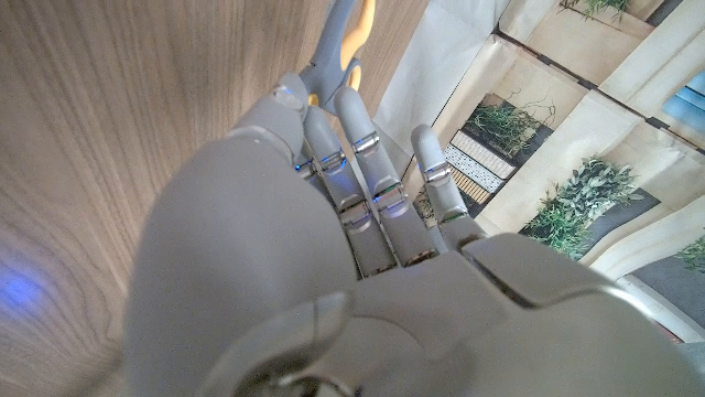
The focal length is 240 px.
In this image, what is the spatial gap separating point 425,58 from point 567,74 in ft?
0.775

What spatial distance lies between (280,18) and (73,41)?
151 millimetres

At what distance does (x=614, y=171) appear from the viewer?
1.361 feet

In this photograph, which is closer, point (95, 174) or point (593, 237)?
point (95, 174)

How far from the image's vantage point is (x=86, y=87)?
15.8cm

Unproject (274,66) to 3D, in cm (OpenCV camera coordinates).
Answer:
(-8.0, -14.0, 26.7)

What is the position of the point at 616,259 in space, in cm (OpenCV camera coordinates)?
(49.6, 9.0, 45.4)

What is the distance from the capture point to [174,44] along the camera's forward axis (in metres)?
0.180

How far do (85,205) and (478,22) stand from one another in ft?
1.932

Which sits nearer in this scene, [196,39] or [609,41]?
[196,39]

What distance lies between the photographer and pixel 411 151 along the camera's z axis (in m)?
0.572

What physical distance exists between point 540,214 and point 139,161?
2.015 feet

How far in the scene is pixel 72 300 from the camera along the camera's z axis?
257 millimetres

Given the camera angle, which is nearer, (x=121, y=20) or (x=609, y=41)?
(x=121, y=20)

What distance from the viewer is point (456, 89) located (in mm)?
487

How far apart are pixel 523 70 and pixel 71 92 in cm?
57.5

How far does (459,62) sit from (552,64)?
5.71 inches

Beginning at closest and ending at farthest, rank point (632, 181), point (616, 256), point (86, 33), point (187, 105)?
point (86, 33)
point (187, 105)
point (632, 181)
point (616, 256)

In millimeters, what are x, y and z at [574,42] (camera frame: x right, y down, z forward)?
(353, -235, 383)

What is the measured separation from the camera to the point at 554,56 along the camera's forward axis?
1.323 ft

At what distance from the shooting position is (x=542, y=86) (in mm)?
423

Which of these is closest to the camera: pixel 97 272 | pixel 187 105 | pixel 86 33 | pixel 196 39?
pixel 86 33

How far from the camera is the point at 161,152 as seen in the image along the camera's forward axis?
22.7 centimetres
